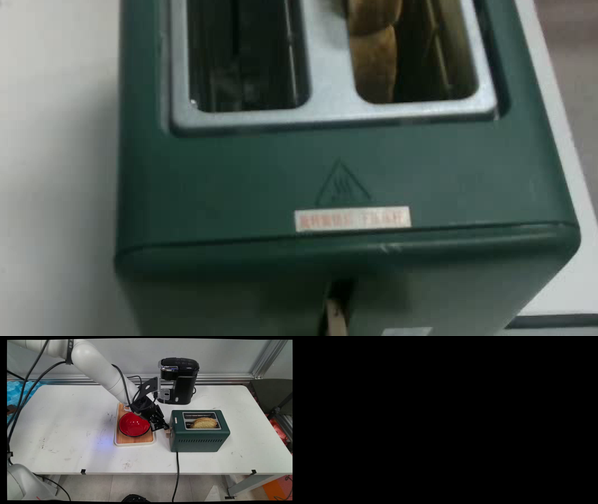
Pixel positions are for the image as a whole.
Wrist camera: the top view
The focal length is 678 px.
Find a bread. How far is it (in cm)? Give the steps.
Position in the image: (378, 51)
Opposite edges: (350, 49), (397, 49)
Apparent size = 397 − 350 = 47 px
Real size ≈ 1.6 cm
Distance = focal length × real size ÷ apparent size = 678 × 1.6 ÷ 47 = 23.1 cm
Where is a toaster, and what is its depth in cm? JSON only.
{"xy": [351, 277], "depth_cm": 18.7}
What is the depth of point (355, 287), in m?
0.19
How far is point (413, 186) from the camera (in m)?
0.19
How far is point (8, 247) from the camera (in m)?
0.36
